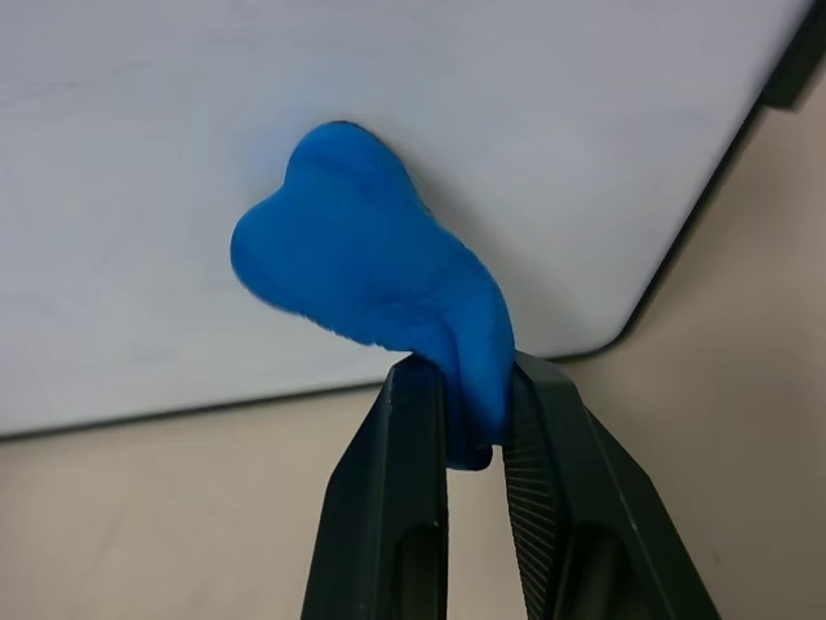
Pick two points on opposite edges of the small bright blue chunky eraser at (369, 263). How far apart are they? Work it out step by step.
Real span ≈ 5.0 cm
Opposite edges: (281, 187), (507, 383)
Span in the image = √((507 − 281)² + (383 − 187)²) = 299 px
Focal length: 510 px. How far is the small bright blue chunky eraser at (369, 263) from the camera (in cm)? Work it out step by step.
Depth = focal length × real span / span in the image = 510 × 5.0 / 299 = 8.5 cm
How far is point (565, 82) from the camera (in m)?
0.09
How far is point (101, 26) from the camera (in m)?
0.07
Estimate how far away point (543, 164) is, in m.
0.10
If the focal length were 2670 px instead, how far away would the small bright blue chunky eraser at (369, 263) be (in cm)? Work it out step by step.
Depth = focal length × real span / span in the image = 2670 × 5.0 / 299 = 44.6 cm
